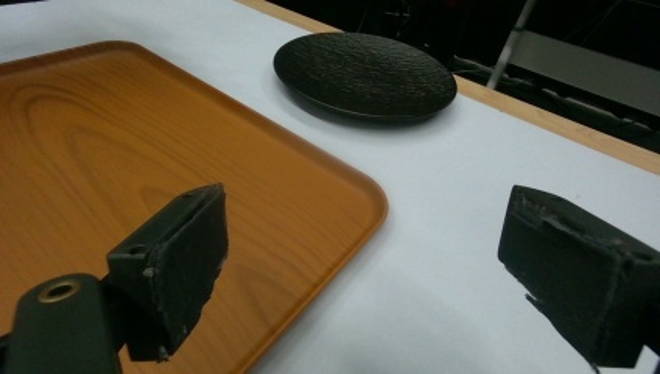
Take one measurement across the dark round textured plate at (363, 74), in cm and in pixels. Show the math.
Physical span ≈ 20.7 cm
Edges: (273, 61), (455, 89)
Span in the image = sqrt((455 - 273)^2 + (89 - 61)^2) = 184 px
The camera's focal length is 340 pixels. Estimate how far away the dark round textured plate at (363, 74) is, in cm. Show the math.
Distance from the camera = focal length * physical span / span in the image = 340 * 20.7 / 184 = 38.2 cm
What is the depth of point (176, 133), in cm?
29.8
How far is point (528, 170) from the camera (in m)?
0.320
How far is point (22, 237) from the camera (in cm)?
20.8
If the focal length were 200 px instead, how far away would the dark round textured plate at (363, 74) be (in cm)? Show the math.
Distance from the camera = focal length * physical span / span in the image = 200 * 20.7 / 184 = 22.5 cm
